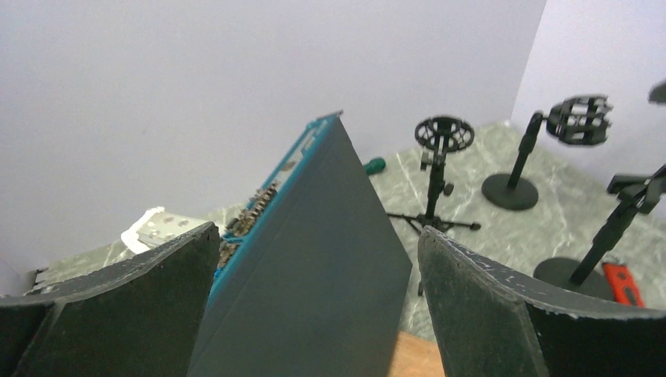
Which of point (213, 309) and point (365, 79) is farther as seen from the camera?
point (365, 79)

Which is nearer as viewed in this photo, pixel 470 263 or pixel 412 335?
pixel 470 263

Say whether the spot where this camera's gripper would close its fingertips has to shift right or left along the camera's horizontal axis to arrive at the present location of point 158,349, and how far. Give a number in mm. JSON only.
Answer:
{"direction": "left", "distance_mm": 43}

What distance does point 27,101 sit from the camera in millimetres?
499

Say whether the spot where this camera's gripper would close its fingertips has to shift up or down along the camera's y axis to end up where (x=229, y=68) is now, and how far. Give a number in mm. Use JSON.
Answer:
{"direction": "up", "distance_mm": 228}

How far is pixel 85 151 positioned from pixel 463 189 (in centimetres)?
72.5

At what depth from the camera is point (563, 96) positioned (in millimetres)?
779

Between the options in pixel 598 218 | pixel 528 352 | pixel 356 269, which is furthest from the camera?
pixel 598 218

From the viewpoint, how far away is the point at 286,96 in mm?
654

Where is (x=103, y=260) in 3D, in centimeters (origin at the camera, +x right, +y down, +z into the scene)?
(-44.3, 13.5, 65.1)

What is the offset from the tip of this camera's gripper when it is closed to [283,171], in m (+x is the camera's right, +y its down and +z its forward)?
(-0.045, -0.038, 0.213)

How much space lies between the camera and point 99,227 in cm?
65.6

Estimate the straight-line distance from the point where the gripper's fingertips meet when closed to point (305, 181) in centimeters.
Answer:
20.5

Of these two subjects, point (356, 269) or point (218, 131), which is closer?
point (356, 269)

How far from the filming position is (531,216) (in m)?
0.665

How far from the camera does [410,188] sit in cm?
74.8

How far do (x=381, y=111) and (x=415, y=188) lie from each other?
7.39 inches

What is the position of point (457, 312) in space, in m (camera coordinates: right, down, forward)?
(0.039, 0.038, 0.106)

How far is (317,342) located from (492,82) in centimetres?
78.0

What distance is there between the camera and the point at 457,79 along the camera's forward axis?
2.598ft

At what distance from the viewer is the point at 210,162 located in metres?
0.671

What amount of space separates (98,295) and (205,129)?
60.4cm

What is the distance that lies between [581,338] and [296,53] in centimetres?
63.0

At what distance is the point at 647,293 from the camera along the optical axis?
528 mm

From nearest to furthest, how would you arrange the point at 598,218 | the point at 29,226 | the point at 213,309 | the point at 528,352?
the point at 528,352 < the point at 213,309 < the point at 29,226 < the point at 598,218

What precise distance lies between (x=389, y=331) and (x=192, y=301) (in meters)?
0.399

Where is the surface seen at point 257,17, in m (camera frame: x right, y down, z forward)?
(-0.123, -0.284, 0.554)
